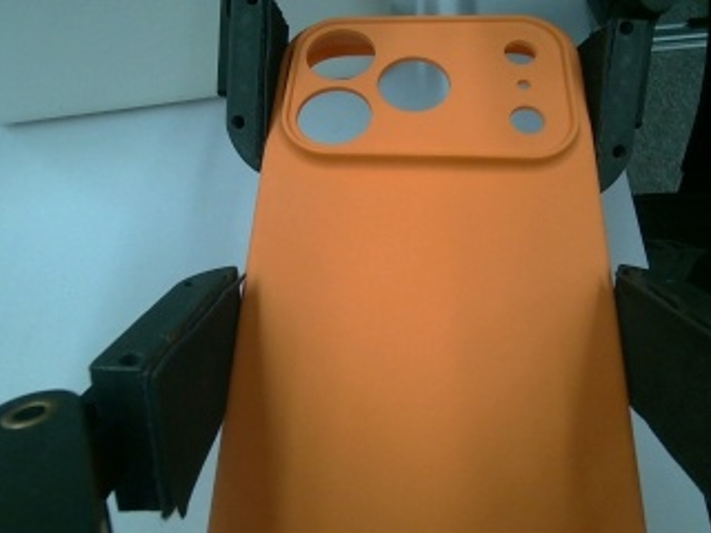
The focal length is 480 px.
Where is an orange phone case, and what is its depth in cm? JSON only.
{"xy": [427, 411], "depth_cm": 7.9}
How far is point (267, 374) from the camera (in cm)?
8.2
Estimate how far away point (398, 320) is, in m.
0.086
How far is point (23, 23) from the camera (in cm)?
24.0
